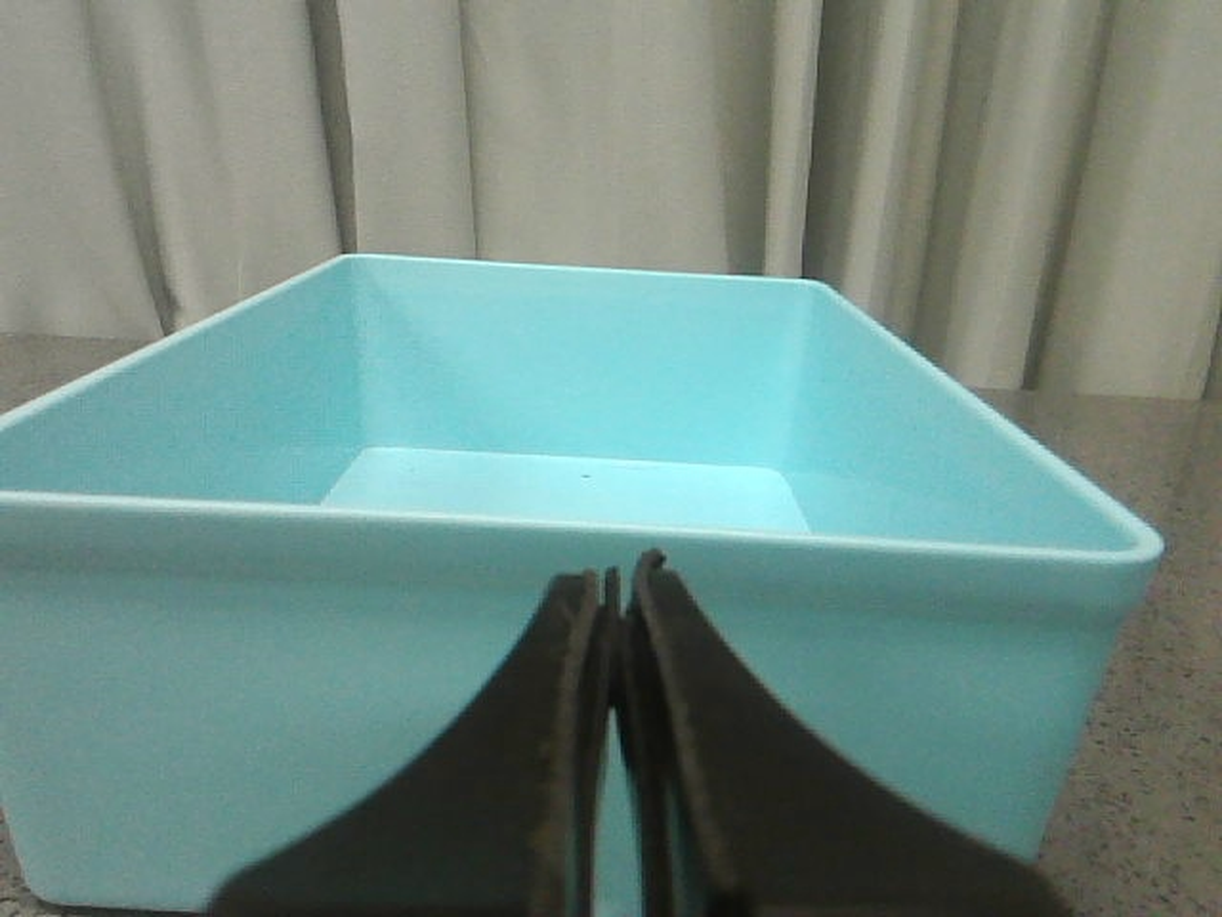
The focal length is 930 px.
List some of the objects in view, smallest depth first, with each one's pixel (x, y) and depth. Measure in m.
- light blue plastic bin: [256, 558]; 0.172 m
- beige curtain: [1026, 193]; 0.656 m

